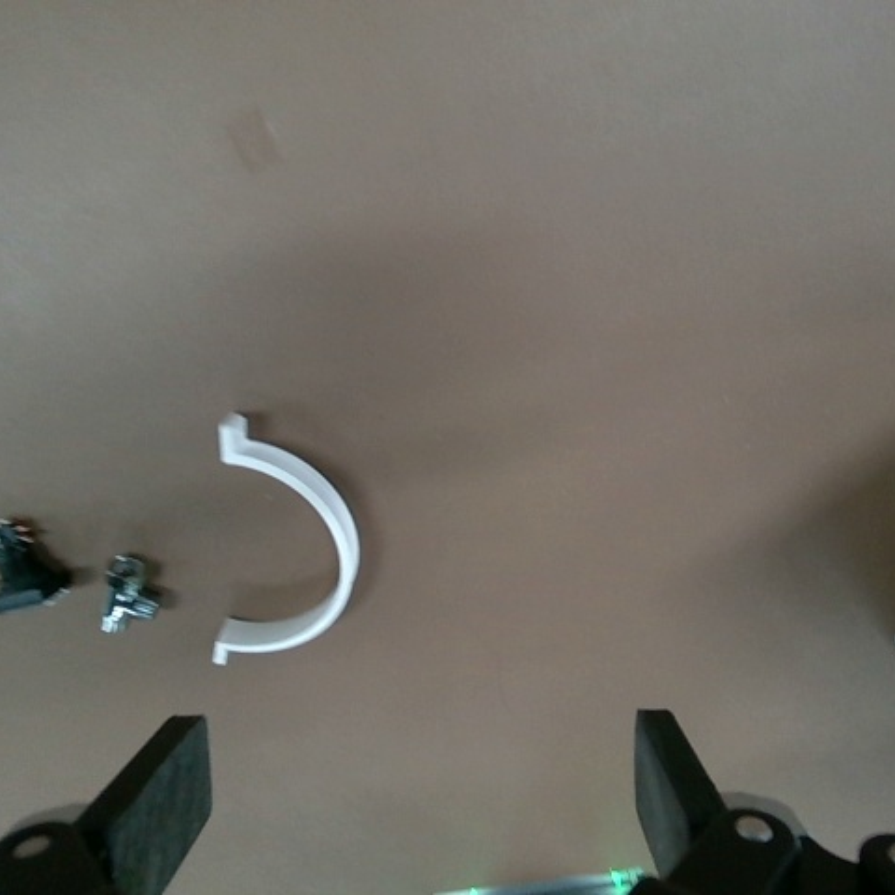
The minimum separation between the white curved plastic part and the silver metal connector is 46 millimeters.
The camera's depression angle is 65 degrees.
